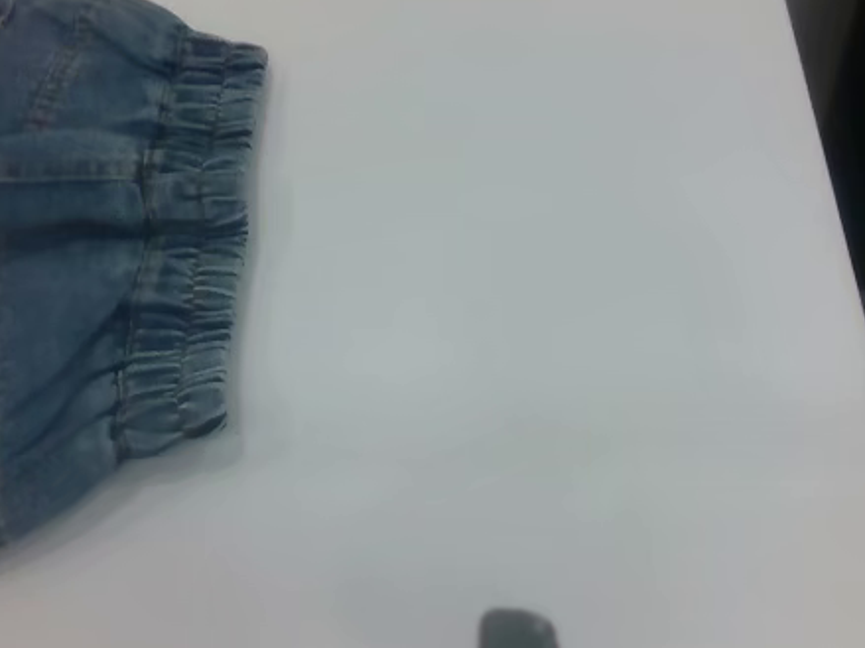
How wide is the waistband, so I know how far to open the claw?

It measures about 0.041 m.

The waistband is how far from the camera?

The camera is 0.521 m from the waistband.

